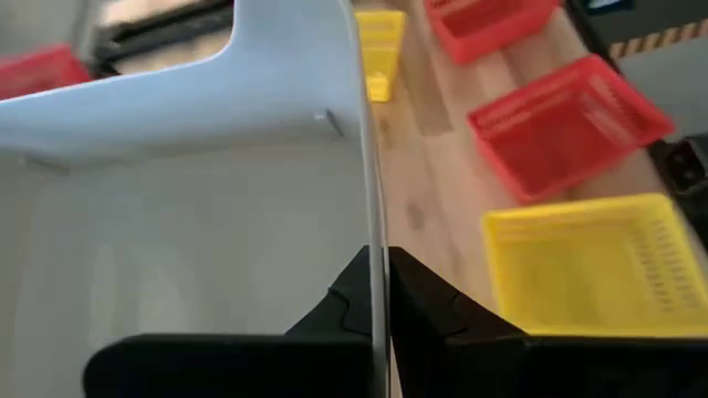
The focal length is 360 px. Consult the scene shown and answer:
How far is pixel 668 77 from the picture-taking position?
1.343 ft

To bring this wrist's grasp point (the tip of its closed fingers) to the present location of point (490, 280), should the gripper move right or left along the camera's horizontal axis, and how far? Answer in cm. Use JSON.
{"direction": "right", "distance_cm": 12.5}

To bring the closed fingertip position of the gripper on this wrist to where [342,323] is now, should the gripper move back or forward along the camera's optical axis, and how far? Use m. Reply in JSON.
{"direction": "back", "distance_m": 0.048}

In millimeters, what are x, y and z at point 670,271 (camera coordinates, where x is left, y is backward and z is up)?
(-265, -298, -58)

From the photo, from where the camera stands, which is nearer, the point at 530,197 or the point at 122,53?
the point at 530,197

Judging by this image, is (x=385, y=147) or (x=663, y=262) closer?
(x=663, y=262)

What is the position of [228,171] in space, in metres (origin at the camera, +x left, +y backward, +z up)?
(0.066, -0.183, 0.015)

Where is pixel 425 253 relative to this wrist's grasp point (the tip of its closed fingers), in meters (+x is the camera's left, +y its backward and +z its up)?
(-0.064, -0.274, -0.036)

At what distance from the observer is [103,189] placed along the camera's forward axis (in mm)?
200

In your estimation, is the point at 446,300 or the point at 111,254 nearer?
the point at 446,300

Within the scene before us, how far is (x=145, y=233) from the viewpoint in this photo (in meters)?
0.19

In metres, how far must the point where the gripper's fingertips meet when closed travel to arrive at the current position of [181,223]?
0.13

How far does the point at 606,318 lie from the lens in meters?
0.32

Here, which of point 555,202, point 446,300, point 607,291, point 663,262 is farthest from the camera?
point 555,202

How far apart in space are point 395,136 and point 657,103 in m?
0.30

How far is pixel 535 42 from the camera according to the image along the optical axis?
0.47 meters

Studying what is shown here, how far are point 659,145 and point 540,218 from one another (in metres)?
0.17

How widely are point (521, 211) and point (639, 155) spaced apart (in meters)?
0.17

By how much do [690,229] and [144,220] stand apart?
0.46 metres

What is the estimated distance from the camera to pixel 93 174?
20.3cm

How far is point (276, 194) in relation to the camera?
173mm

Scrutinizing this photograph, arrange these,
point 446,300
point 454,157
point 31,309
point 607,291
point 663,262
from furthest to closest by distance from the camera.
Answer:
point 454,157
point 607,291
point 663,262
point 31,309
point 446,300

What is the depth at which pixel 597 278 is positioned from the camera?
0.34 meters

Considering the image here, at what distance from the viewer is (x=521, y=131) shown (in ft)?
1.36

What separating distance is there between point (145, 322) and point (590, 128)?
0.45 metres

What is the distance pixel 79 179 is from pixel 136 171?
0.04 meters

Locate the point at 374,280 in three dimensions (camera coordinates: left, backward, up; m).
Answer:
(-0.004, -0.079, -0.017)
